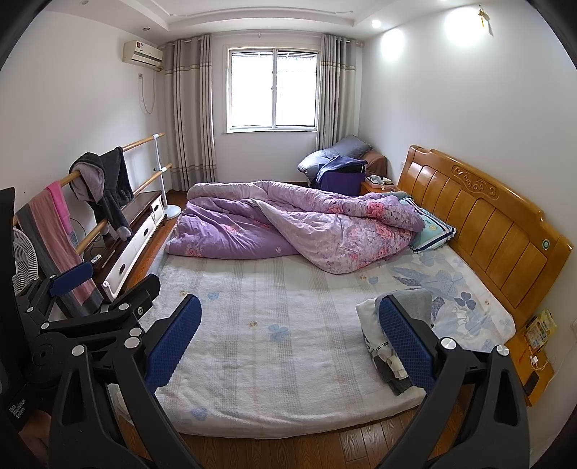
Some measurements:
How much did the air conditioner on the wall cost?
Can't tell from the photo.
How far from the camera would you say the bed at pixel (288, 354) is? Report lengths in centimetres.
74
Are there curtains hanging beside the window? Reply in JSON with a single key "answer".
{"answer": "yes"}
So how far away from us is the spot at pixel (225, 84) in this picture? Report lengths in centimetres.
262
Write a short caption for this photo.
A gripper's view of a bedroom with a rumpled purple floral quilt on a wide bed.
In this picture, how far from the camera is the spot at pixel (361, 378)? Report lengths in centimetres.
64
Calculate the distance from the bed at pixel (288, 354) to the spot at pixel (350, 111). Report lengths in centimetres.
341
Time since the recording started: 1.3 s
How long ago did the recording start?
The recording started 1.3 s ago.
